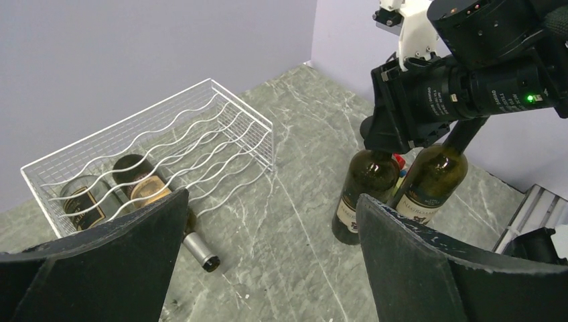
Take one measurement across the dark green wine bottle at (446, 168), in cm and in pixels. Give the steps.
Physical size ≈ 7.1 cm
Edges: (420, 152), (463, 178)
Apparent size = √((463 - 420)² + (178 - 152)²) = 50 px
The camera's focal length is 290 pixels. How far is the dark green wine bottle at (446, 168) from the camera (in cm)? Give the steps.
Depth = focal length × physical size / apparent size = 290 × 7.1 / 50 = 41.2 cm
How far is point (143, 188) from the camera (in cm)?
52.3
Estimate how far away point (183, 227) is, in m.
0.144
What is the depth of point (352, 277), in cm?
51.3
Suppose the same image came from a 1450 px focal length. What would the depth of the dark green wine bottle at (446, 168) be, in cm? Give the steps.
Depth = focal length × physical size / apparent size = 1450 × 7.1 / 50 = 205.9 cm
